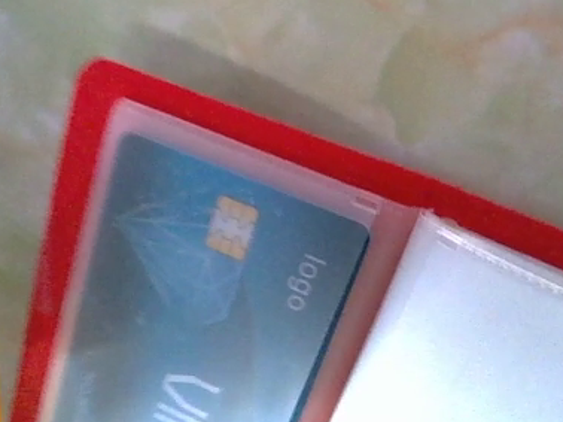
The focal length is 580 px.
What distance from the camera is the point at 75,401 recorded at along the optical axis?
0.128m

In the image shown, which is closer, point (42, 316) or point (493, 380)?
point (493, 380)

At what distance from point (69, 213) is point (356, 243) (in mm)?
61

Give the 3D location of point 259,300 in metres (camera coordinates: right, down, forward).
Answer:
(-0.004, 0.017, 0.112)

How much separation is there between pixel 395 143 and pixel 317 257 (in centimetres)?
2.6

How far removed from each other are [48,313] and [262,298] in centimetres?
5.1

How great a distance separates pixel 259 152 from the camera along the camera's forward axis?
0.356ft

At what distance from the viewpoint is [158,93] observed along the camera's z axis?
0.114 m

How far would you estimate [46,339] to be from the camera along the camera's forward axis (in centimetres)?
12.8

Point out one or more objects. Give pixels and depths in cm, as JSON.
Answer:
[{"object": "open wallet", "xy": [243, 134], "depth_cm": 11.1}]

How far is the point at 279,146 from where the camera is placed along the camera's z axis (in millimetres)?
110

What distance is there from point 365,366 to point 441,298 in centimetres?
2.0

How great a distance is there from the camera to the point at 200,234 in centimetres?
11.3

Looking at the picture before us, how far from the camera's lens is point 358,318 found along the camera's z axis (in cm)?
10.8

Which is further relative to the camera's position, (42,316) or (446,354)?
(42,316)

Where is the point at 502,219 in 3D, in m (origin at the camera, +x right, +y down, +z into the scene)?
(0.039, 0.002, 0.102)

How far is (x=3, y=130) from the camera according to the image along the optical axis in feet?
0.509

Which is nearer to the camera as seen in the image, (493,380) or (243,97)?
(493,380)
